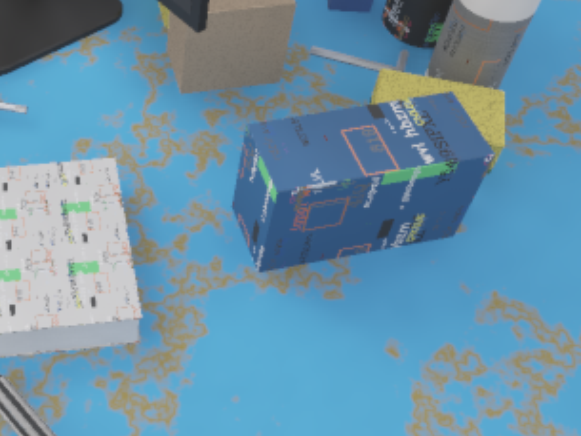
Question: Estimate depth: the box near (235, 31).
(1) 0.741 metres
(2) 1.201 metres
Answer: (1) 0.741 metres

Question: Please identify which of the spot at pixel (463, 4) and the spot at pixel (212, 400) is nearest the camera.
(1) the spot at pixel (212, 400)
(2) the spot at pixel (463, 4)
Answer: (1) the spot at pixel (212, 400)

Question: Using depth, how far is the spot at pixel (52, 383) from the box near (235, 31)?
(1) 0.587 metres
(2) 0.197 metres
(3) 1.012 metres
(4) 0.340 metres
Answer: (4) 0.340 metres

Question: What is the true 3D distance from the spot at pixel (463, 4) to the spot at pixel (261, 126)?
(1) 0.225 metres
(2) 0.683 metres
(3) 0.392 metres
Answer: (1) 0.225 metres

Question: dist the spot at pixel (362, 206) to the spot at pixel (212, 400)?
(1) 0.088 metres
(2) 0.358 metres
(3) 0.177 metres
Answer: (3) 0.177 metres

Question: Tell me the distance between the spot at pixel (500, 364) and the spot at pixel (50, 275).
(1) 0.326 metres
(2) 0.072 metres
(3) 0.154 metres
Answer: (1) 0.326 metres

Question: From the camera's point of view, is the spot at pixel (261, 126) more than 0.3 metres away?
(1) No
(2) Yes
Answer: (2) Yes

